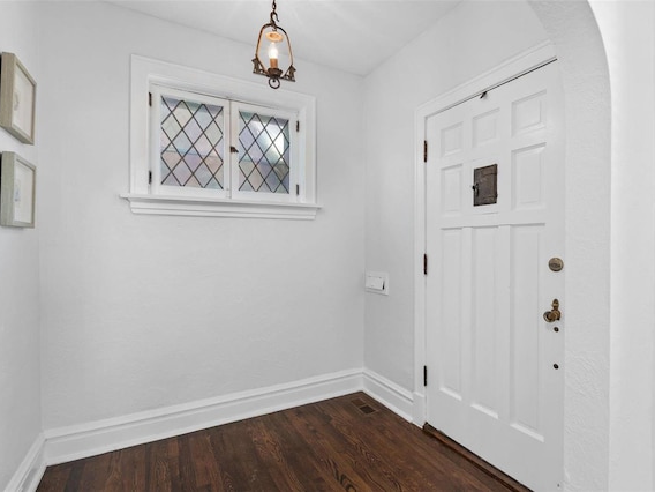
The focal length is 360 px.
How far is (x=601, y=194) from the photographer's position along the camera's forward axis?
1079 mm

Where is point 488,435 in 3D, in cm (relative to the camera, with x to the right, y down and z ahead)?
(87, 103, 193)

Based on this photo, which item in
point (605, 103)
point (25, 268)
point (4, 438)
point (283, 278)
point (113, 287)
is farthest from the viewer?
point (283, 278)

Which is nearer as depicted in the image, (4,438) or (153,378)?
(4,438)

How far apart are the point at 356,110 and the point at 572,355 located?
2.42m

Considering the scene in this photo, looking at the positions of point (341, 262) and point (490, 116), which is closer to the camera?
point (490, 116)

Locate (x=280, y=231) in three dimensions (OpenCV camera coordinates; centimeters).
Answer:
(-34, -11, 268)

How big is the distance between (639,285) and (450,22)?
1.81 m

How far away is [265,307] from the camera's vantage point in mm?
2639

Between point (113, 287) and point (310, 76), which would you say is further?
point (310, 76)

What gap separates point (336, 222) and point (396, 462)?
5.54 ft

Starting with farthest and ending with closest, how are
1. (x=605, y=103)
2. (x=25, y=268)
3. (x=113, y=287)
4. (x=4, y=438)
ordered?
(x=113, y=287) → (x=25, y=268) → (x=4, y=438) → (x=605, y=103)

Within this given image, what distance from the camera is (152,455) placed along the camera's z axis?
6.91 ft

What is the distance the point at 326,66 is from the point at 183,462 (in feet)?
9.31

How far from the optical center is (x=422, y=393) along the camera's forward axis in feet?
7.77

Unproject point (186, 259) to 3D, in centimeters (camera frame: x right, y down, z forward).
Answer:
(-91, 9, 238)

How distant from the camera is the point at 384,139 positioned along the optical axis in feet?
9.06

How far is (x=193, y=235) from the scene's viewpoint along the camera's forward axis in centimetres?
240

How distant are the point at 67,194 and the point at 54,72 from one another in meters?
0.67

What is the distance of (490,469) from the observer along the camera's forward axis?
1.87 m

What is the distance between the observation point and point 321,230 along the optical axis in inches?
112

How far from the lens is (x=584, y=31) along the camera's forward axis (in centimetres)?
107

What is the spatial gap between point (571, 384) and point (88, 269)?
2.41m
